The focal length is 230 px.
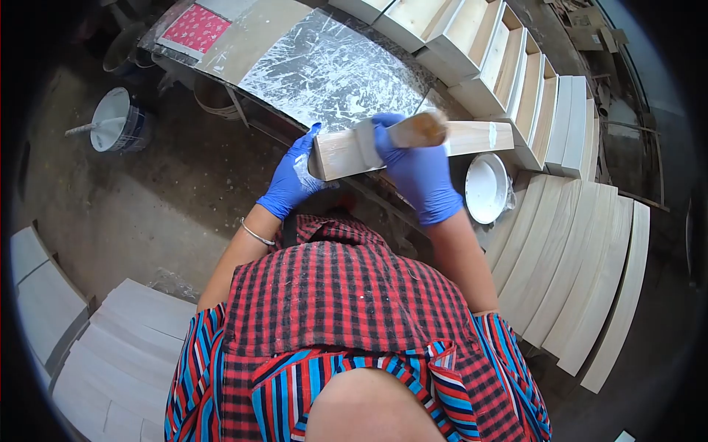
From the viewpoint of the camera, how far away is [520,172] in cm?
77.1

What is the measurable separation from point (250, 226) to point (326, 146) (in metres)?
0.17

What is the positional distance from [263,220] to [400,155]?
226 mm

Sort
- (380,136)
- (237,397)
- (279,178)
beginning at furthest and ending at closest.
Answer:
1. (279,178)
2. (380,136)
3. (237,397)

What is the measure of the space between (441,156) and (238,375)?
0.968ft

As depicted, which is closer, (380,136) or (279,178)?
(380,136)

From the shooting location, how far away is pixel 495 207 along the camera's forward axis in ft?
2.23

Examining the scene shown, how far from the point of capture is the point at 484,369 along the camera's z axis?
148mm

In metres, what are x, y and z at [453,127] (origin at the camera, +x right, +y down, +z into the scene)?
(0.205, -0.231, 0.423)

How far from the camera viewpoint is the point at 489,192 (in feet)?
2.20

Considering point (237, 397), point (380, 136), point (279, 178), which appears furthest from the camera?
point (279, 178)

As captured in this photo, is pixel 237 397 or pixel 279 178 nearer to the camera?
pixel 237 397

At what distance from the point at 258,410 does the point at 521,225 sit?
0.87 m

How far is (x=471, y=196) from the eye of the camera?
2.164ft

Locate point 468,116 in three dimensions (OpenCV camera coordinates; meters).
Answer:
(0.363, -0.393, 0.618)

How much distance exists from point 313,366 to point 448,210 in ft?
0.69

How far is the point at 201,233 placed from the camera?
101.2 cm

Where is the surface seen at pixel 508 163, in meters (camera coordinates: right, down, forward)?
(0.626, -0.295, 0.770)

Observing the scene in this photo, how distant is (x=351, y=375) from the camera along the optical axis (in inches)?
6.00

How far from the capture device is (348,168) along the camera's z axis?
35.6 cm

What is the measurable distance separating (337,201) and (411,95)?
2.286 ft

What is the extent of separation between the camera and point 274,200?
33.8 cm
